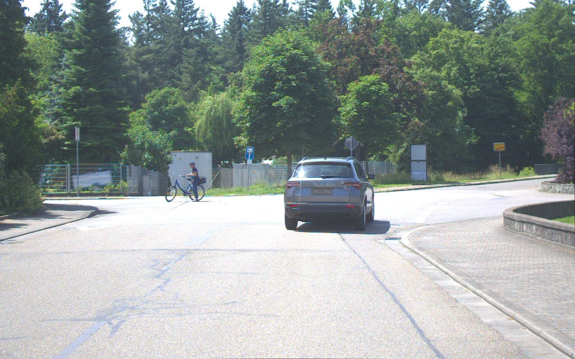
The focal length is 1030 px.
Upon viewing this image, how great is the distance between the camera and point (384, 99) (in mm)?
65035

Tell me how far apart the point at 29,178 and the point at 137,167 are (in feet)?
79.8

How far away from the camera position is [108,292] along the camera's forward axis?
1202 centimetres

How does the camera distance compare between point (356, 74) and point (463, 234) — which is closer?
point (463, 234)

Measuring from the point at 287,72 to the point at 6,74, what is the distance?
30.2 metres

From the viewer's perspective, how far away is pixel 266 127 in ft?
201

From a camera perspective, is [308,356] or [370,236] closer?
[308,356]

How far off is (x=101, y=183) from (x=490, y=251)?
3583 cm

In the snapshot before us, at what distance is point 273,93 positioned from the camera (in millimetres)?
60714

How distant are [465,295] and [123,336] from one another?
465 cm

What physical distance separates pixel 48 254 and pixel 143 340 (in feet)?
29.5

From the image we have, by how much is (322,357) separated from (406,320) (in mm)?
2020

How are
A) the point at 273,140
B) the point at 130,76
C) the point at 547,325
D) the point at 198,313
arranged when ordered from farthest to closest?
1. the point at 273,140
2. the point at 130,76
3. the point at 198,313
4. the point at 547,325

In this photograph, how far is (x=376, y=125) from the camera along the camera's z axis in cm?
6531

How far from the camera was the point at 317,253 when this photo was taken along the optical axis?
1705cm

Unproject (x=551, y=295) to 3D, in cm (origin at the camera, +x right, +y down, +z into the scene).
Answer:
(296, 133, 1143)

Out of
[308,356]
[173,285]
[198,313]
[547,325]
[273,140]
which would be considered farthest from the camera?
[273,140]

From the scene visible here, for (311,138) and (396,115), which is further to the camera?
(396,115)

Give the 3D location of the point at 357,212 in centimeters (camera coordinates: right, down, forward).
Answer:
(152, 77, 2160)

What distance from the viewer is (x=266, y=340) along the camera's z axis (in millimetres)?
8696

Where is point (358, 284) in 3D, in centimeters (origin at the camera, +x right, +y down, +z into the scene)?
(91, 135, 1285)

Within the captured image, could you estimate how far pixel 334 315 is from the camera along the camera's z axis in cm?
1022

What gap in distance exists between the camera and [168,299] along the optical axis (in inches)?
451
